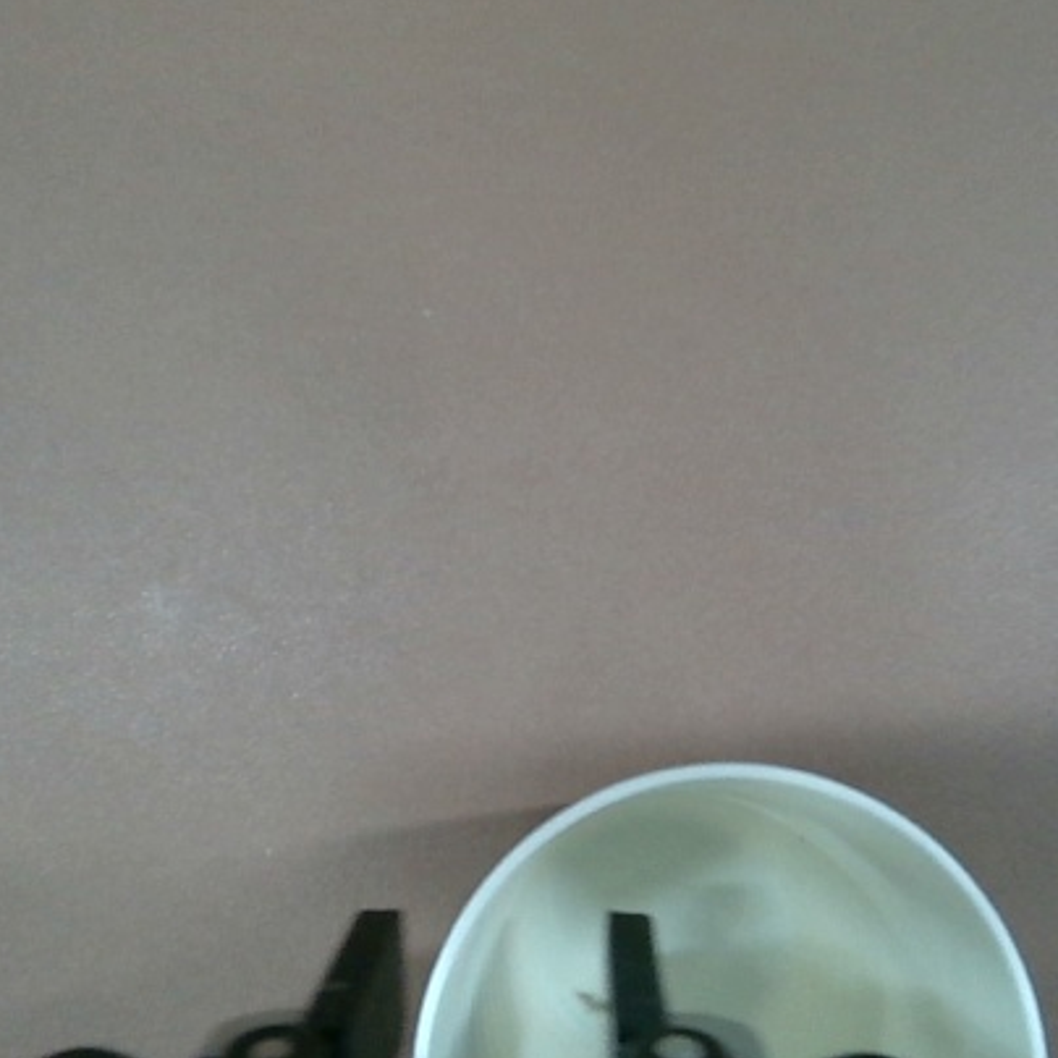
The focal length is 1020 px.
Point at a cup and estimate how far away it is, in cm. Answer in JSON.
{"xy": [820, 928], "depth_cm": 18.4}
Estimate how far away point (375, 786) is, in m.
0.203
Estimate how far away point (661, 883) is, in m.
0.192
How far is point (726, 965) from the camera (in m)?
0.192
